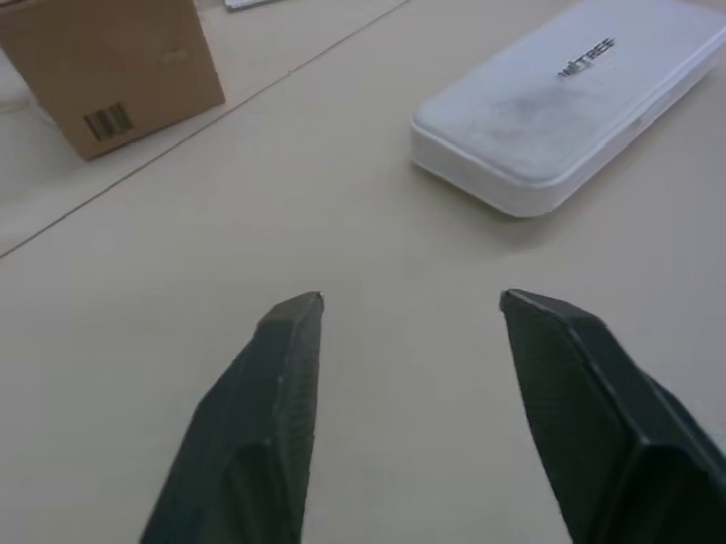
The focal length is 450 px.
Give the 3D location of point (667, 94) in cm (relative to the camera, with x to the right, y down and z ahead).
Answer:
(15.0, -8.9, 21.8)

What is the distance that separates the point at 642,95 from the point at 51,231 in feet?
0.996

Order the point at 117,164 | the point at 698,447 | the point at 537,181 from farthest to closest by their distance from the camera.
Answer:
1. the point at 117,164
2. the point at 537,181
3. the point at 698,447

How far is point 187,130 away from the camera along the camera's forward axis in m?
0.275

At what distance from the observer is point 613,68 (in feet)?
0.726

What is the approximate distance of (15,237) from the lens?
9.18 inches

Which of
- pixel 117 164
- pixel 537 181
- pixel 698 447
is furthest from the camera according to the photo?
pixel 117 164

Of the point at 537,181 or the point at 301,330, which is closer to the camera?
the point at 301,330

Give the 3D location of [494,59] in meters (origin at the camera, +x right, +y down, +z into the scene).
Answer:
(0.070, -0.114, 0.236)

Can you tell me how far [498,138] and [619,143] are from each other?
0.060 meters

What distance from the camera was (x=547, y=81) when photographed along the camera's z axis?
219mm

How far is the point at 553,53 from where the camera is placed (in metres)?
0.233

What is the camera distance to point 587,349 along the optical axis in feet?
0.220

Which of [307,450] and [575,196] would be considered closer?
[307,450]

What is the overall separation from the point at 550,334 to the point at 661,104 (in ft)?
0.681

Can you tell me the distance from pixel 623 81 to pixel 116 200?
27.0 centimetres

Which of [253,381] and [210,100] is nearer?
[253,381]

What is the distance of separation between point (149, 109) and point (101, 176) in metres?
0.048

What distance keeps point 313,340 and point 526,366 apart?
0.042m

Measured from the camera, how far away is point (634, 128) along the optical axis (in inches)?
8.23

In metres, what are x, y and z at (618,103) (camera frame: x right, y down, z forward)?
(0.119, -0.079, 0.206)

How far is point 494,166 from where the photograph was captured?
19.2 centimetres

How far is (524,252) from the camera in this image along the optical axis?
19.8 cm
